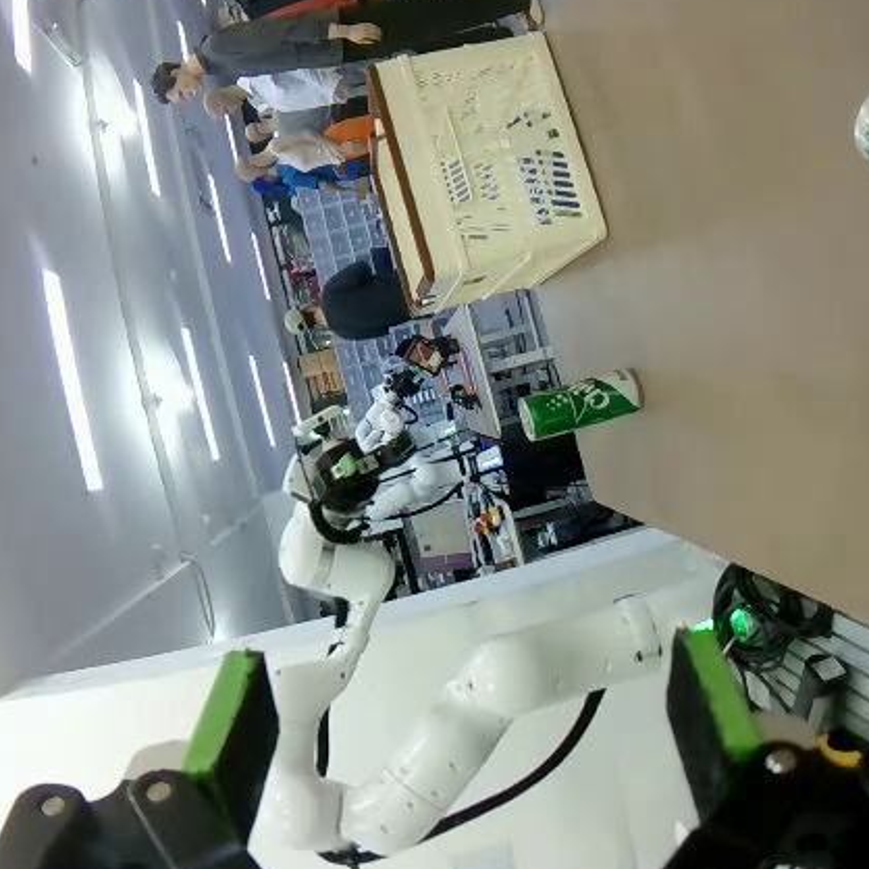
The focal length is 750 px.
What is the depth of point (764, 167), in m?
0.42
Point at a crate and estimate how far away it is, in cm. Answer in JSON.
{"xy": [489, 202], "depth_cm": 74.3}
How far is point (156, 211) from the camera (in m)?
4.98
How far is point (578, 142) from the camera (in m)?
0.75
